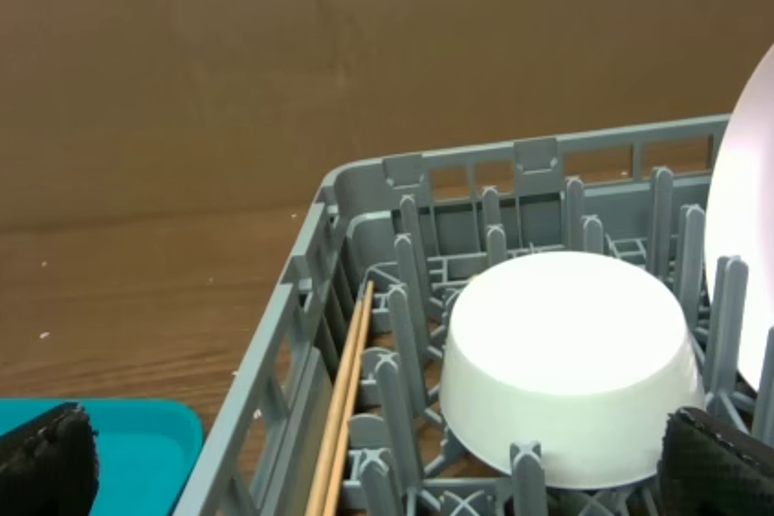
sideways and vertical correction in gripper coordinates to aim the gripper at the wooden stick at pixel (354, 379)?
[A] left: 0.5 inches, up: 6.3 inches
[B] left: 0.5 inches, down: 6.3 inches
B
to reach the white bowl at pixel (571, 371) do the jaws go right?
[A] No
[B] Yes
B
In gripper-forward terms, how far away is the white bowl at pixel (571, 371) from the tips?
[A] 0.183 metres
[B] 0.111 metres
B
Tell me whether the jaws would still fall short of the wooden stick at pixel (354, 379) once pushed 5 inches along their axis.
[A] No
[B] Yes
B
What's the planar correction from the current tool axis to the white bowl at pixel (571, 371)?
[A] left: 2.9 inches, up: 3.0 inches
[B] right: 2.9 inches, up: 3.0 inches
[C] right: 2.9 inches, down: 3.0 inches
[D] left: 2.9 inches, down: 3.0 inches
C
